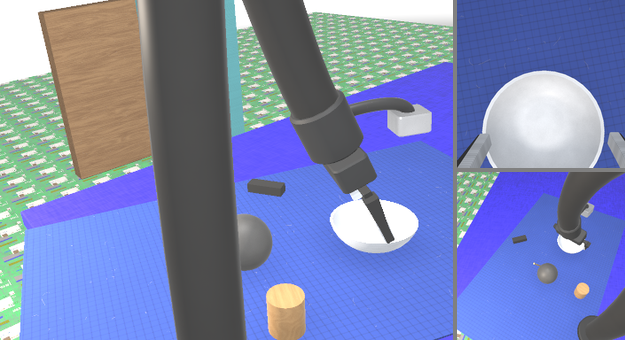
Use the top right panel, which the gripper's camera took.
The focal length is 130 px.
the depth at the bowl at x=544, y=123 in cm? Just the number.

13.8

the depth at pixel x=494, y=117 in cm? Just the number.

12.1

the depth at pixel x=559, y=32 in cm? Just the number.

14.5

